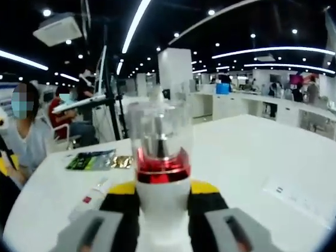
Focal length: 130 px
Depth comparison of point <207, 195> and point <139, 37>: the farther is point <139, 37>.
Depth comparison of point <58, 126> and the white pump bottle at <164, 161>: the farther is point <58, 126>.
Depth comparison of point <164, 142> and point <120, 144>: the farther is point <120, 144>.
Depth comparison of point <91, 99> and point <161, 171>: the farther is point <91, 99>.
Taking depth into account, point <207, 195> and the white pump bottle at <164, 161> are 0.044 m apart.
